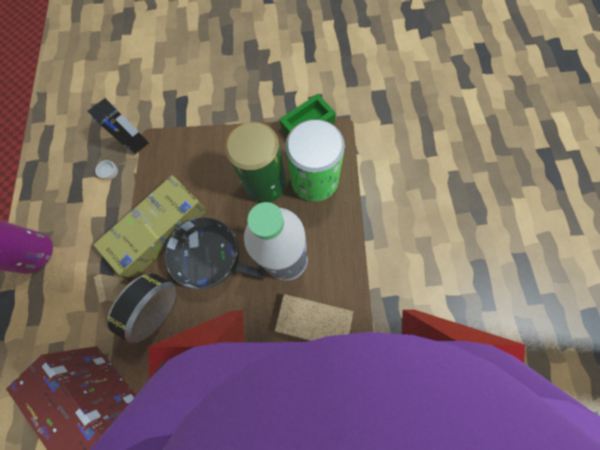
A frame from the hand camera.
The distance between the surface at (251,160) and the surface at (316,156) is 7.9cm.
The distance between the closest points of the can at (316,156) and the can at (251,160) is 0.7cm.
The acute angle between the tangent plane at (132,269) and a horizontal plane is 89°.
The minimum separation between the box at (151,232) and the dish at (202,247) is 0.6cm.
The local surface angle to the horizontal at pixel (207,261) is 0°.
